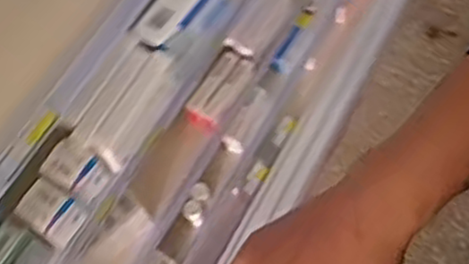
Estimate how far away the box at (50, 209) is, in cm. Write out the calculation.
Edge pixels: (25, 193), (76, 232)
Actual size: about 6.5 cm
Apparent size = sqrt((76 - 25)^2 + (232 - 193)^2) = 64 px
Focal length: about 710 px
Distance from the camera = focal length * actual size / apparent size = 710 * 6.5 / 64 = 72.1 cm
